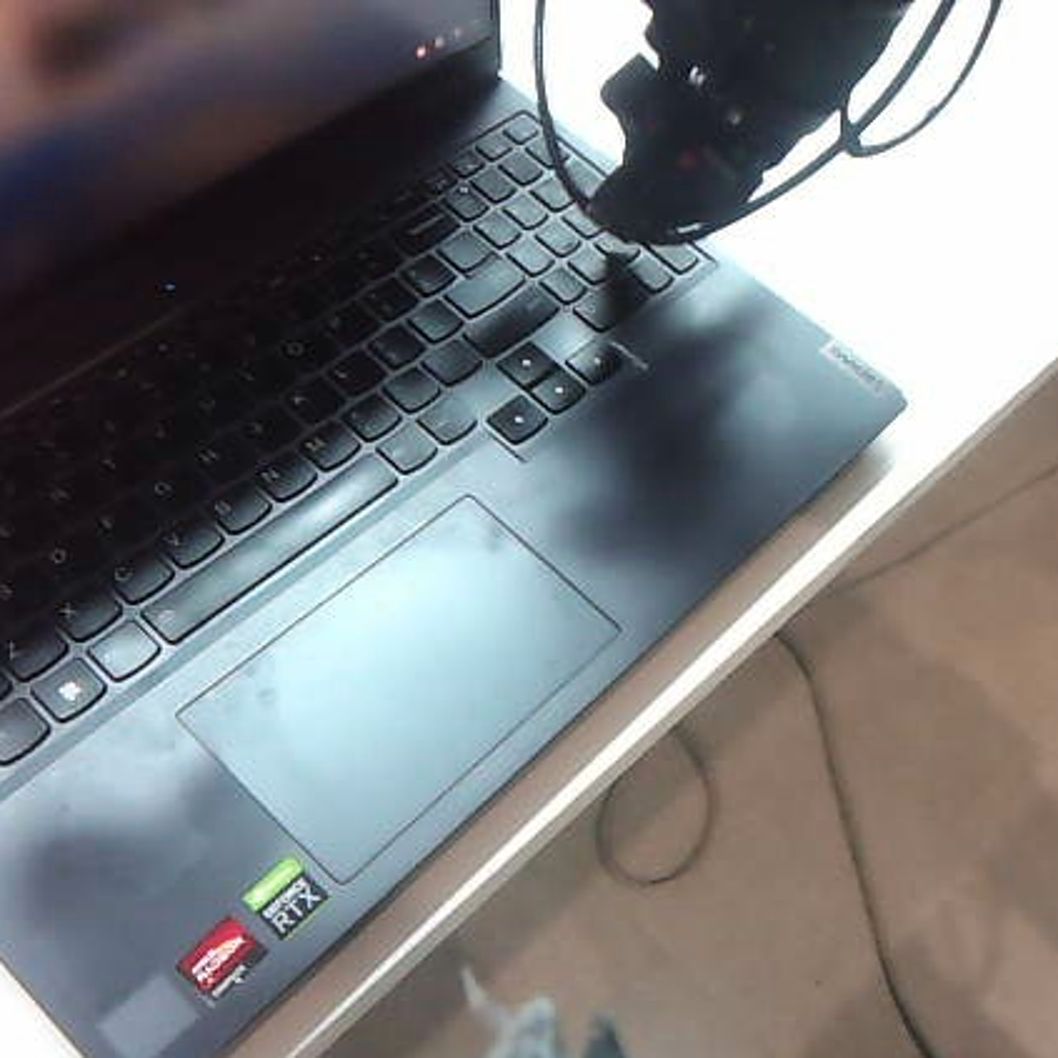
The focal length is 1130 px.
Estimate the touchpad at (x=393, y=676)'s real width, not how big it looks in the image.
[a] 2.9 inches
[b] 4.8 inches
[a] 2.9 inches
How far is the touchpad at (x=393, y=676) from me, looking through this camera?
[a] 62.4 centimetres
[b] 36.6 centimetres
[b] 36.6 centimetres
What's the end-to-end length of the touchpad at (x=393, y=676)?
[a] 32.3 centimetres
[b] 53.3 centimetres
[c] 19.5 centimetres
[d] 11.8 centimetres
[d] 11.8 centimetres
